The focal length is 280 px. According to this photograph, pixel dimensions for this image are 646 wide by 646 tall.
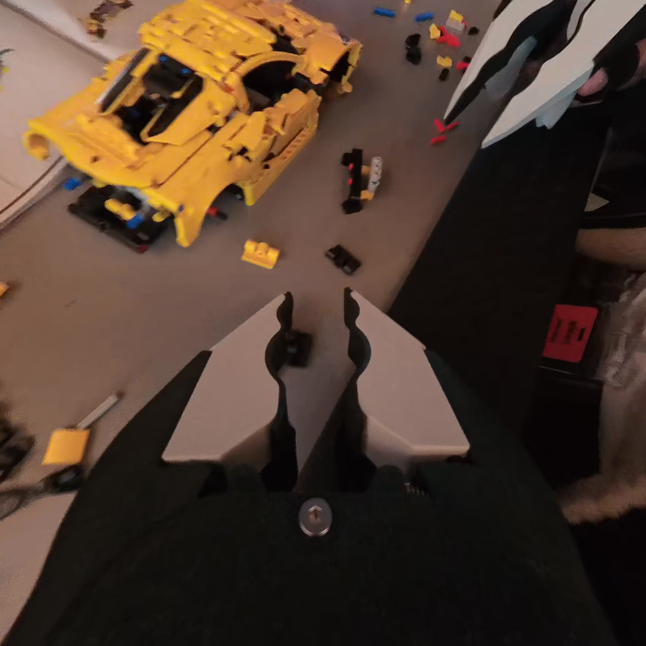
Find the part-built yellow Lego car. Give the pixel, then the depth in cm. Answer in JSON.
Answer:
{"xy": [204, 103], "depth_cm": 16.9}

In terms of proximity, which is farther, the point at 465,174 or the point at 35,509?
the point at 465,174

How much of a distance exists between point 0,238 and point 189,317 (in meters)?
0.136

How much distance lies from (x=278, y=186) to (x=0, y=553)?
0.894 ft

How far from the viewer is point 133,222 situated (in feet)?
0.562

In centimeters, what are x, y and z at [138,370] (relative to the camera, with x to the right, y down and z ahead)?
(-11.4, 2.9, 17.5)

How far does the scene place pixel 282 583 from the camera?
0.140ft

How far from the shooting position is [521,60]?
218mm

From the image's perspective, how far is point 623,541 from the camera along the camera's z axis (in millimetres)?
166

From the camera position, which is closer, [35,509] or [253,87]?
[35,509]

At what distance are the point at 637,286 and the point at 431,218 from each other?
18.4 cm

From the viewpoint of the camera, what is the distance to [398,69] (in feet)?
0.982

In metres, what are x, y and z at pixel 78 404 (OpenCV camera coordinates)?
(-0.142, 0.047, 0.165)

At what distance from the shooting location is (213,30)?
18.1 cm

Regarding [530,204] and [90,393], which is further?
[530,204]

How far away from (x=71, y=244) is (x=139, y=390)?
0.376 feet

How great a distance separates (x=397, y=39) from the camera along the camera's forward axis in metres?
0.316

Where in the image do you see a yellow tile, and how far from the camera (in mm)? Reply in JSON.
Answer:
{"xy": [66, 446], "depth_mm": 153}

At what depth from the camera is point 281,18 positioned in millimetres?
232
